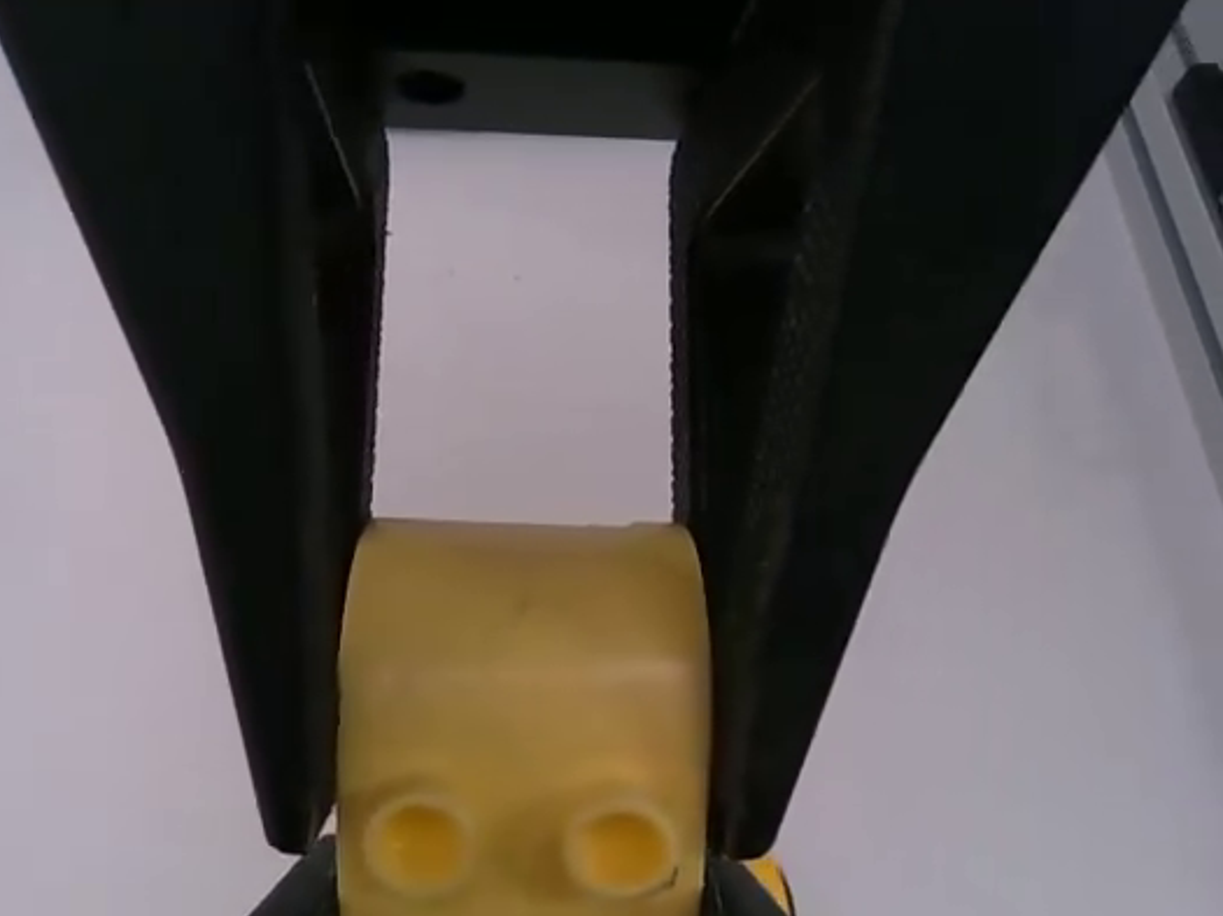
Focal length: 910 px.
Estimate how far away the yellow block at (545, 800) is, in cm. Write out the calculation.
Physical size ≈ 3.2 cm
Edges: (338, 797), (706, 804)
Apparent size = √((706 - 338)² + (804 - 797)²) = 368 px
Depth = focal length · physical size / apparent size = 910 · 3.2 / 368 = 7.9 cm
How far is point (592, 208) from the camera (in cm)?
44.2
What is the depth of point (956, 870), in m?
0.30
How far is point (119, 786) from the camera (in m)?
0.33
